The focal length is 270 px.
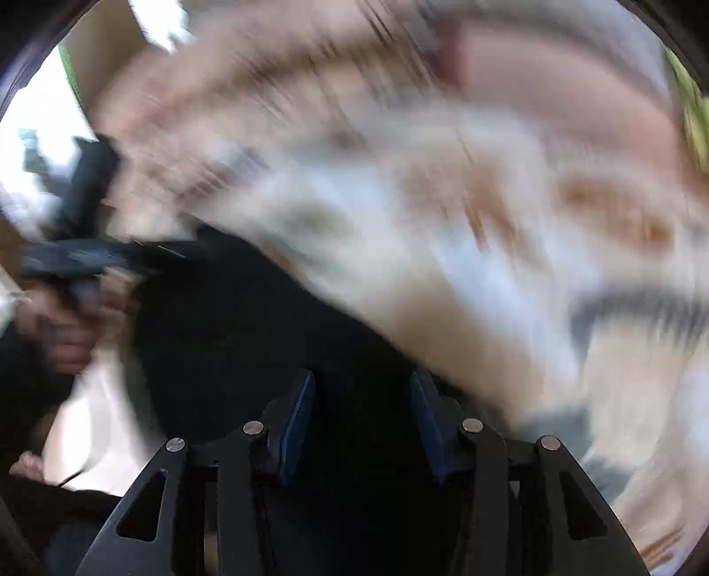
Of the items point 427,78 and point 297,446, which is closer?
point 297,446

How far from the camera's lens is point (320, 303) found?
0.147 m

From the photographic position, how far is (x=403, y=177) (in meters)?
0.194

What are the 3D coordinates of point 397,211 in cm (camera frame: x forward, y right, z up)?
(17.4, 2.4, 6.2)

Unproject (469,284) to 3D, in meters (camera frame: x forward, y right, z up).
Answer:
(0.137, 0.058, 0.011)

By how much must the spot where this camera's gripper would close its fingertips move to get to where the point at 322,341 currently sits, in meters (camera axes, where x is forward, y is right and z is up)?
(0.006, -0.021, 0.018)

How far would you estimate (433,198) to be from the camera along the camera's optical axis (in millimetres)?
175

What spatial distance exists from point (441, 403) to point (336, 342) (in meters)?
0.062

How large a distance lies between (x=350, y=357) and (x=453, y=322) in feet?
0.174

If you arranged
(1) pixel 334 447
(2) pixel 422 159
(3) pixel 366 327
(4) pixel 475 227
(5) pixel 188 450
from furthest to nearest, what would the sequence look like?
1. (2) pixel 422 159
2. (4) pixel 475 227
3. (3) pixel 366 327
4. (1) pixel 334 447
5. (5) pixel 188 450

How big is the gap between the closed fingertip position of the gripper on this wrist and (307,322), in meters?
0.042

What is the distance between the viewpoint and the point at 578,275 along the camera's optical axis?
0.409ft

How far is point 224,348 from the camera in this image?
14.5 cm

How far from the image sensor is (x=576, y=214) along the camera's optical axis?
147mm

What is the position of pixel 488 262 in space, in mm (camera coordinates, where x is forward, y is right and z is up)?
(142, 72, 24)

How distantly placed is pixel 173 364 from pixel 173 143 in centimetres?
45.4

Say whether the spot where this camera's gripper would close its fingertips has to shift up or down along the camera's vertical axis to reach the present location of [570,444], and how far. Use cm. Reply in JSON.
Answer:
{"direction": "down", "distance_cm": 2.7}

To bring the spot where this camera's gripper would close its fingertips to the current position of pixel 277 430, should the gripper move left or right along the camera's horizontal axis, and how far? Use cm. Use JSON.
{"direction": "left", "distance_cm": 2.7}

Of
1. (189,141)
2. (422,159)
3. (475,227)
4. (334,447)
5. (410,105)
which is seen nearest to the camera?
(334,447)

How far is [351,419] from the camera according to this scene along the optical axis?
0.372 feet

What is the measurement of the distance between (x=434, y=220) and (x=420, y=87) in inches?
14.33

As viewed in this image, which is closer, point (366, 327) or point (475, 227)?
point (366, 327)

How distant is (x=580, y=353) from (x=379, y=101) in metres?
0.391

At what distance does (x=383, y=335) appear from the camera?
0.430 feet

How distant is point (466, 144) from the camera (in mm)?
212

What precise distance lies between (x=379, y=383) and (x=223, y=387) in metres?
0.086
